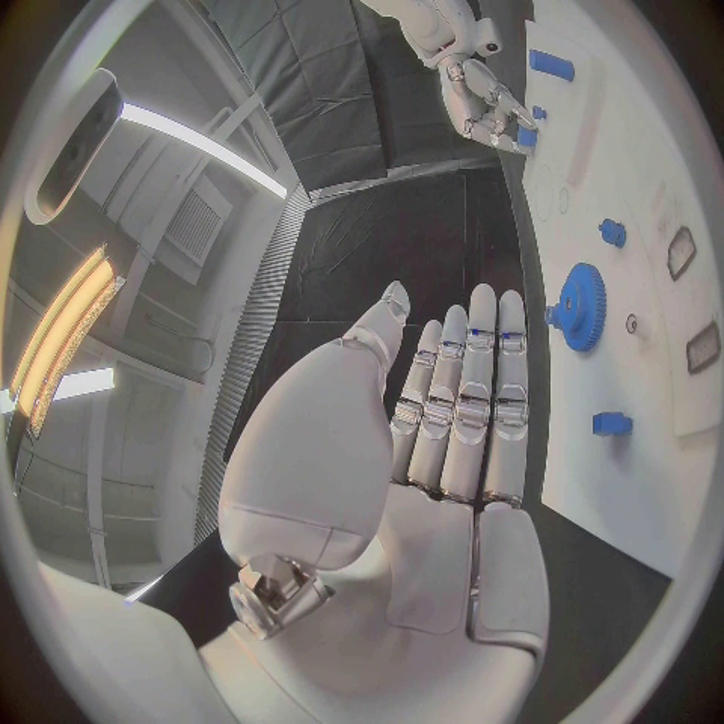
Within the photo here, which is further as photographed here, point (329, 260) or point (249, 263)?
point (249, 263)

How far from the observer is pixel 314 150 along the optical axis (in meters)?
0.99

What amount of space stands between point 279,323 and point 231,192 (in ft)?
5.53

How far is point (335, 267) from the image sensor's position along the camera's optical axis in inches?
40.76

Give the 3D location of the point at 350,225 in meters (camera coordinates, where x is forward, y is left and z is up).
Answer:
(1.065, 0.090, 0.632)

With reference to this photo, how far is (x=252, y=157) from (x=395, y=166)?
1894 mm

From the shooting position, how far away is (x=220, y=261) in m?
1.59

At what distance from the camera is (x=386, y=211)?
97.5 centimetres

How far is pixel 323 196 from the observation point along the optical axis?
1289 millimetres

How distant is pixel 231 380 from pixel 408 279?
126.0cm

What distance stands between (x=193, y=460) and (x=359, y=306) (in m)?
1.52

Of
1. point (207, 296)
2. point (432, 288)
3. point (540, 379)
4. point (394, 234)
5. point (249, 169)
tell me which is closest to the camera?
point (540, 379)

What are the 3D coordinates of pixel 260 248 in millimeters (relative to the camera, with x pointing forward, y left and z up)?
(1572, 945, 827)

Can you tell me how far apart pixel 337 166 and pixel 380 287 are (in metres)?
0.80

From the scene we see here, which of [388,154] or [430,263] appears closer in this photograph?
[430,263]

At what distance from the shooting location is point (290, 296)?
116.2 cm

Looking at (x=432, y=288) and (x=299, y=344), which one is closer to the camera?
(x=432, y=288)

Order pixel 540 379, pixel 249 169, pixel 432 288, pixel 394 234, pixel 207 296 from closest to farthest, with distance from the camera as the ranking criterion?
pixel 540 379, pixel 432 288, pixel 394 234, pixel 249 169, pixel 207 296

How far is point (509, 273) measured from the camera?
605 mm

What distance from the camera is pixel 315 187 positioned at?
3.950 ft

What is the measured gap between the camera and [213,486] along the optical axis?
106.2 centimetres

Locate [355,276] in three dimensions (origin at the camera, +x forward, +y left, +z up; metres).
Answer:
(0.957, 0.055, 0.339)

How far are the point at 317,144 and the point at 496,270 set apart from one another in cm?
116.0
